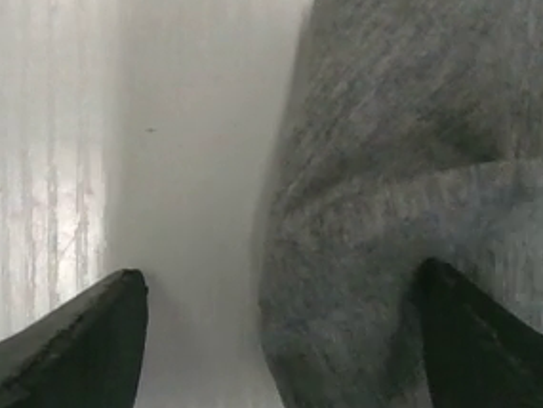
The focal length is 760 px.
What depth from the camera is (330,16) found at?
0.458 feet

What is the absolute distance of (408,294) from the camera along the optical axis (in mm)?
139

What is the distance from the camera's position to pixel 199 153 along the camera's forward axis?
0.149 metres

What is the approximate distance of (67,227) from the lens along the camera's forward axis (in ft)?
0.499

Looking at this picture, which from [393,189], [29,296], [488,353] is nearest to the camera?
[488,353]

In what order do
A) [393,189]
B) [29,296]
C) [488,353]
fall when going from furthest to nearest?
[29,296] > [393,189] > [488,353]

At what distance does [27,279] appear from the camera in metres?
0.154

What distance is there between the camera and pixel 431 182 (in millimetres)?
132

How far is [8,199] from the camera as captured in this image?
15.1 cm

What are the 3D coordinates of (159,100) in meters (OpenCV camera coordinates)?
(-0.022, -0.020, 0.147)

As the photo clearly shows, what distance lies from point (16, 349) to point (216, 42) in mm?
70

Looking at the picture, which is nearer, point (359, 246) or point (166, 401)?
point (359, 246)

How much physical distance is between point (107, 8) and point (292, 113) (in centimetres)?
4.0

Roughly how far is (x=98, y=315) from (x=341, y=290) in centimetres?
4.5

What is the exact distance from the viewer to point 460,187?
0.132 m

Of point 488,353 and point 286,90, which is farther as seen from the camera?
point 286,90

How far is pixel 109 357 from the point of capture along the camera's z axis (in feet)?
0.402

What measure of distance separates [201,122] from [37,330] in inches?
2.16

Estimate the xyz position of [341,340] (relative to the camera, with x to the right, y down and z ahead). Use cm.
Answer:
(1.3, 2.6, 14.2)

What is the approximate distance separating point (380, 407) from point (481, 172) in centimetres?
4.9

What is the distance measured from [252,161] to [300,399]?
0.047 metres

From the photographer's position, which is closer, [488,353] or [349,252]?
[488,353]

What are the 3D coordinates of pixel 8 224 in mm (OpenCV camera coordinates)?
(-52, 4, 152)
